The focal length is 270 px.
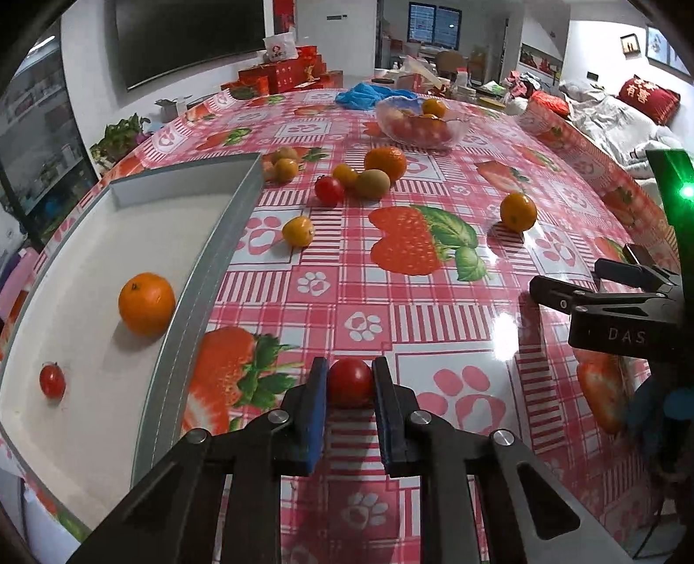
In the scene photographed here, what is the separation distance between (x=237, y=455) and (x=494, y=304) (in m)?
0.161

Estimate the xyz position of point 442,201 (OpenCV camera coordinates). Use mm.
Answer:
(85, -73, 226)

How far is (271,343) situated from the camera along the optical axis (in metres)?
0.139

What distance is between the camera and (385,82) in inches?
35.86

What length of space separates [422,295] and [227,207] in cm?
13.7

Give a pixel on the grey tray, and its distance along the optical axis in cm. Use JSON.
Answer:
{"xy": [207, 268], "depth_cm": 14.3}

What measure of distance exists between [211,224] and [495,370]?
22.9cm

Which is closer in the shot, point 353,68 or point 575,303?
point 575,303

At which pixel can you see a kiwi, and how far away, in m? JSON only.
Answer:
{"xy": [373, 185], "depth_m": 0.212}

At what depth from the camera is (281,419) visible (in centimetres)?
7.5

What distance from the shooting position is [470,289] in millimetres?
162

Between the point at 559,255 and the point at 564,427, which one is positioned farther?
the point at 559,255

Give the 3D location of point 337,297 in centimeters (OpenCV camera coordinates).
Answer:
(-0.6, 0.9, 15.8)

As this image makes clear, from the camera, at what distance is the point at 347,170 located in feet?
0.725

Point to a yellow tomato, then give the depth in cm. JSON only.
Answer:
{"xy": [298, 231], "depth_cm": 17.7}

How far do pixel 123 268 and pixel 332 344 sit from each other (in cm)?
19.1

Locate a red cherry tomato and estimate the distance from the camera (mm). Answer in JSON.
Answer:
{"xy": [351, 381], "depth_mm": 107}

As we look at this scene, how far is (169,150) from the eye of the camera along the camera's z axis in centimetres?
33.6

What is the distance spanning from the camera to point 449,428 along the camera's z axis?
0.225ft

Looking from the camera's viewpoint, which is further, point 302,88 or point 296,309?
point 302,88

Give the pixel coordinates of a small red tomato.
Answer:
[53,381]

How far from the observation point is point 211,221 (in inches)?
8.10
